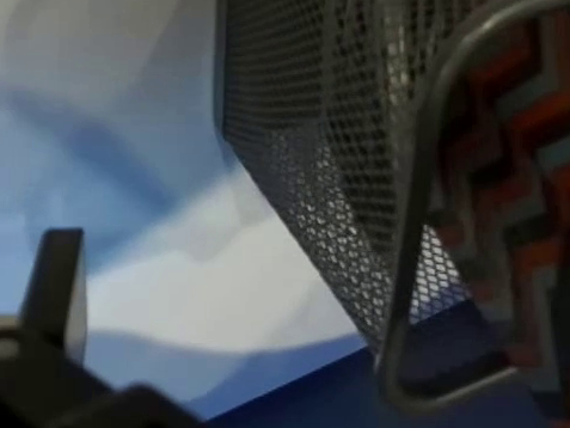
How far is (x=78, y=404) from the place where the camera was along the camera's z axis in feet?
0.322

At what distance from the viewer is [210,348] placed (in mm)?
317

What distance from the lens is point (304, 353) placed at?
13.71 inches

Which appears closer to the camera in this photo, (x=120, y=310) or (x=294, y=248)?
(x=120, y=310)

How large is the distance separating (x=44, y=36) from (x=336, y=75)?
82 mm

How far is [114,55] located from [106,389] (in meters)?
0.143

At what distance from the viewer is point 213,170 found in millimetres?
272

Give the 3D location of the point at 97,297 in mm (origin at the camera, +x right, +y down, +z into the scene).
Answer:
(-59, 26, 274)

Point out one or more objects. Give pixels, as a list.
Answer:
- dark wire-mesh basket [329, 28]

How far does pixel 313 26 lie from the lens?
190 mm

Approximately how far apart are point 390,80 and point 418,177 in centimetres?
2.0

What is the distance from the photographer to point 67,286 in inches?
5.24

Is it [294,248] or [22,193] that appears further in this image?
[294,248]

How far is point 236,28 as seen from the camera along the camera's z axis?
229 millimetres

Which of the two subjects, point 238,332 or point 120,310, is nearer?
point 120,310

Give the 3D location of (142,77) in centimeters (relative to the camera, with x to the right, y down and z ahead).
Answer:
(-4.0, -3.8, 23.9)

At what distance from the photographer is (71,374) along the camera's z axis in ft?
0.359

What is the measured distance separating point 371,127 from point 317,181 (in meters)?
0.026
